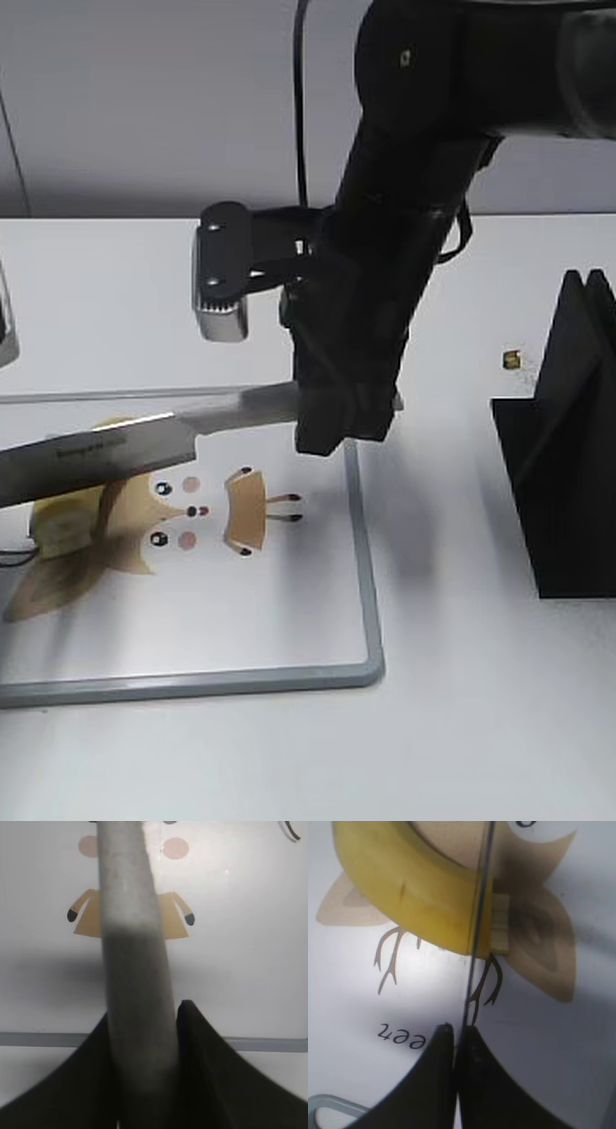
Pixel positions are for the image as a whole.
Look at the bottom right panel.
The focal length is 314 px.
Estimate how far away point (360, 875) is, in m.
0.133
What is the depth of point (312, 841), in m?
0.153
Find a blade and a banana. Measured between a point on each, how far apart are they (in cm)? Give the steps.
Blade: at (475, 949), depth ≈ 13.9 cm
Banana: at (417, 892), depth ≈ 12.7 cm
Offset across the image ≈ 3.3 cm
Depth offset = 13.9 − 12.7 = 1.2 cm
Total distance = √(offset across the image² + depth offset²) = √(3.3² + 1.2²) = 3.5 cm
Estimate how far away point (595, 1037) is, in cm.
16.1
